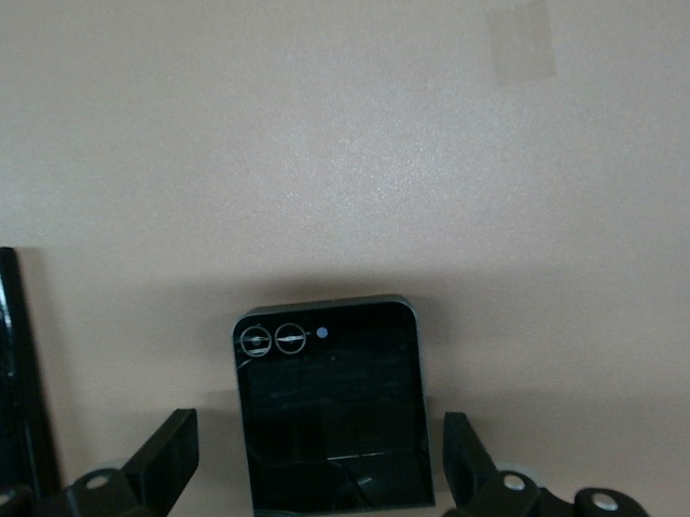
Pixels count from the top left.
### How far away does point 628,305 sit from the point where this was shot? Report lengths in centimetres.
16.7

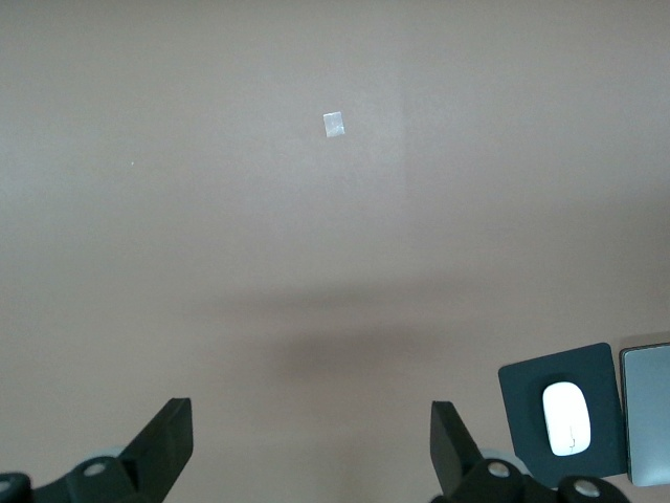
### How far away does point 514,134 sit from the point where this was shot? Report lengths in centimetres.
53.0

